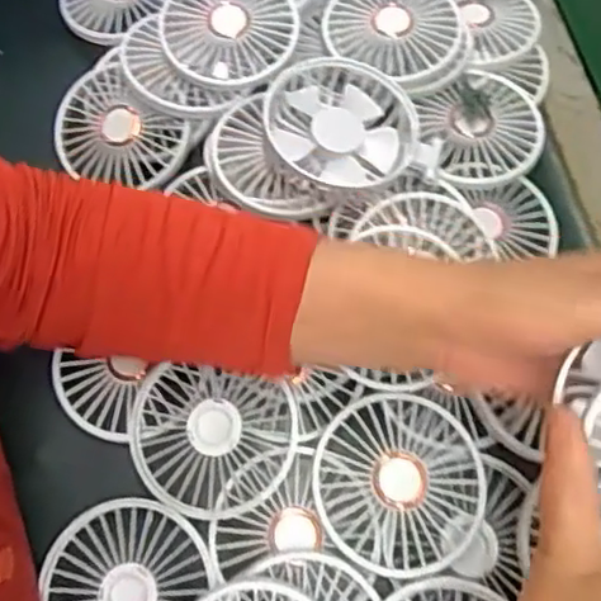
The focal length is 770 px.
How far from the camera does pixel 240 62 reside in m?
0.467

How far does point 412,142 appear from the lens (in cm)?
44.2

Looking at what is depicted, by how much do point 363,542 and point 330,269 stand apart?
0.514ft

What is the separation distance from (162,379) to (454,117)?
236 mm

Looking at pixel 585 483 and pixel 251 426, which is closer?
pixel 585 483

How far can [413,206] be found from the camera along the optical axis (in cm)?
45.0

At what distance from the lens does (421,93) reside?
0.474 metres

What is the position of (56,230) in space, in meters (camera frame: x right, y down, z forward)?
(-0.118, -0.035, 0.369)

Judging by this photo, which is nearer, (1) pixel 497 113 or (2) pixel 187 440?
(2) pixel 187 440

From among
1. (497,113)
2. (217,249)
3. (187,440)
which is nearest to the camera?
(217,249)

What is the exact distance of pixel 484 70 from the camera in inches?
19.52

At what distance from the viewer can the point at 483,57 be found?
500mm

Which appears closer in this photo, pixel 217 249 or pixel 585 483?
pixel 585 483

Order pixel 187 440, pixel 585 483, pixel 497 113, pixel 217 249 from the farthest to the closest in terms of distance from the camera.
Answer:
1. pixel 497 113
2. pixel 187 440
3. pixel 217 249
4. pixel 585 483

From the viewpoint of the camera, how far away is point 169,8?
0.470 m

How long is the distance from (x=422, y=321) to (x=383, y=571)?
142 mm

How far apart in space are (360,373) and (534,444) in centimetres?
9.9

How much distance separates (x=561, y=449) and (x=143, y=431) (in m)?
0.220

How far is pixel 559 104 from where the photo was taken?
1.675ft

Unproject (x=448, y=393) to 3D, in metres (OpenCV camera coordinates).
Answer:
(0.082, 0.049, 0.447)

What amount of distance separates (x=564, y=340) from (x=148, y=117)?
288mm

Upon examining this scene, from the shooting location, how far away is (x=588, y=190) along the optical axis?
1.631ft

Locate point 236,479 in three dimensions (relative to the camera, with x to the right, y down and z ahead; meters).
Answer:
(-0.035, 0.093, 0.434)
